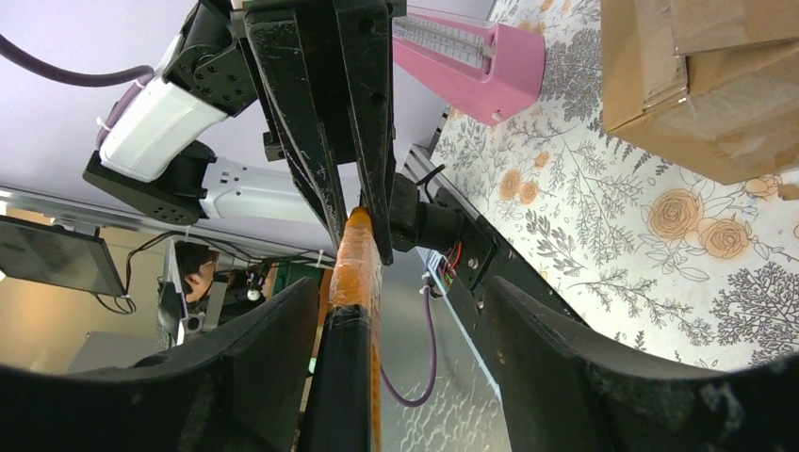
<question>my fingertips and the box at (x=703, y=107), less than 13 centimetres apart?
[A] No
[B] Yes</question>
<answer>A</answer>
